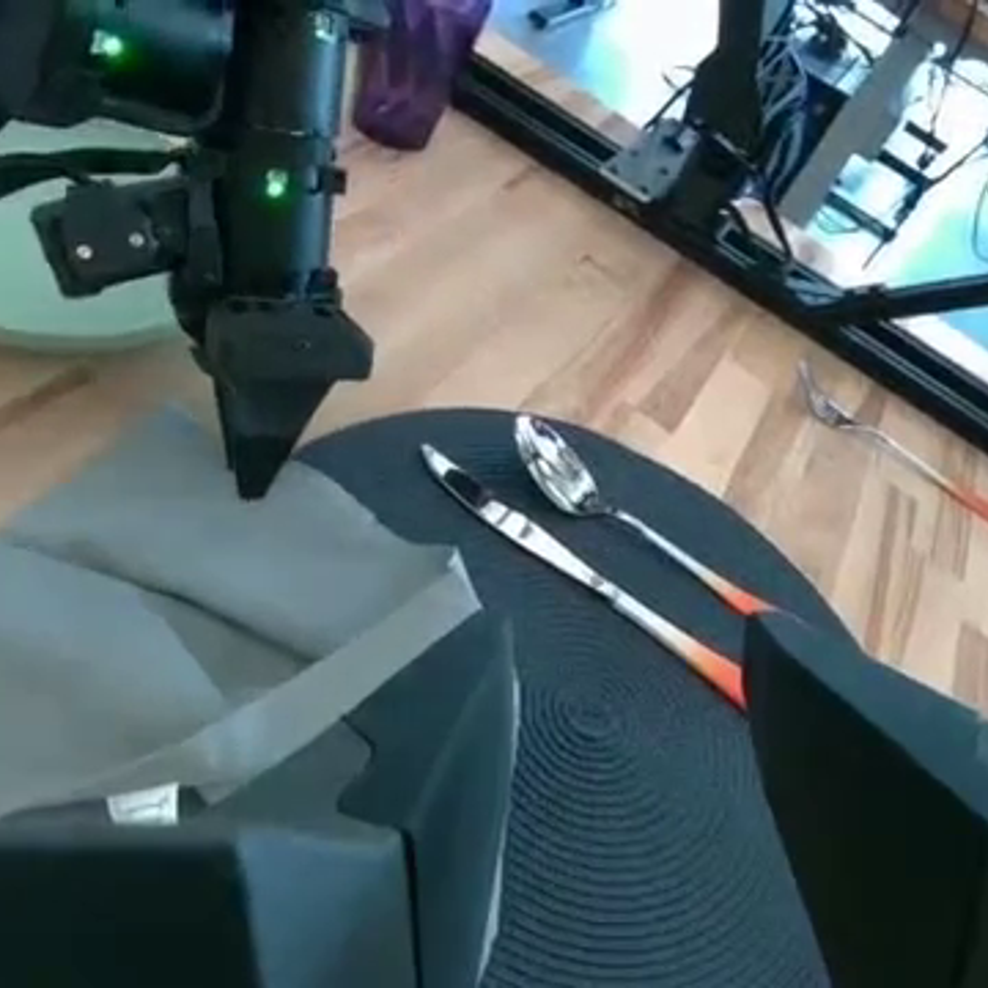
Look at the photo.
- How far forward is the spoon at (563, 478), measured from the fingertips along where the gripper points?
- About 38.8 centimetres, forward only.
- my fingertips and the pale grey napkin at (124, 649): how far apart?
- 30.8 centimetres from the fingertips.
- Which side would I find the spoon at (563, 478) on relative to my fingers, left or right?
- I'd say left.
